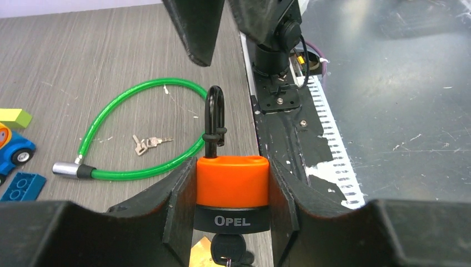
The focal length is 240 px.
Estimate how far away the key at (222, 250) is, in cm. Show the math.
Actual span ≈ 2.1 cm
Opposite edges: (210, 250), (245, 250)
Span in the image = 245 - 210 = 35 px
Distance = focal length × actual span / span in the image = 240 × 2.1 / 35 = 14.4 cm
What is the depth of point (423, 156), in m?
0.35
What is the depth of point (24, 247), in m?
0.03
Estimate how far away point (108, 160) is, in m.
0.37
